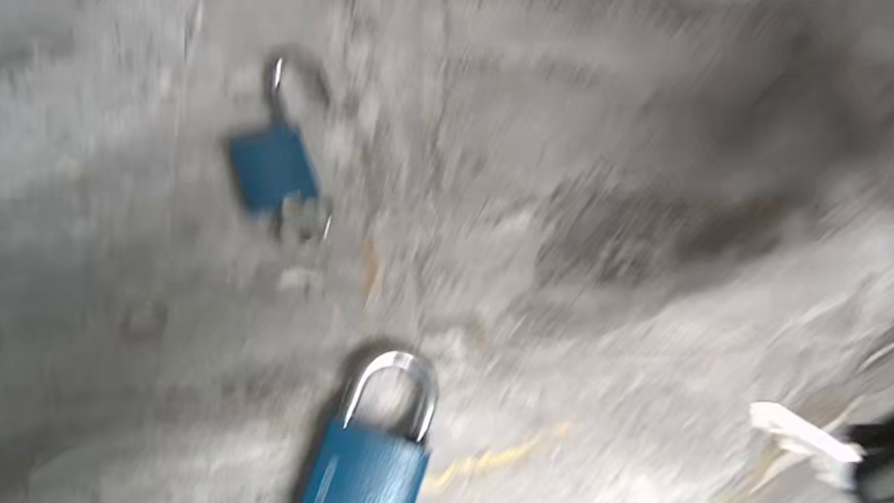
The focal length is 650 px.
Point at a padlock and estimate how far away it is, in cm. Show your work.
Pixel: (371, 467)
Edge pixels: (325, 430), (426, 466)
Span in the image = √((426 - 325)² + (466 - 430)²) = 107 px
Physical span ≈ 3.5 cm
Depth = focal length × physical span / span in the image = 650 × 3.5 / 107 = 21.3 cm
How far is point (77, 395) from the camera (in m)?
0.206
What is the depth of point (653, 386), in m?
0.264
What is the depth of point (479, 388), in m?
0.243
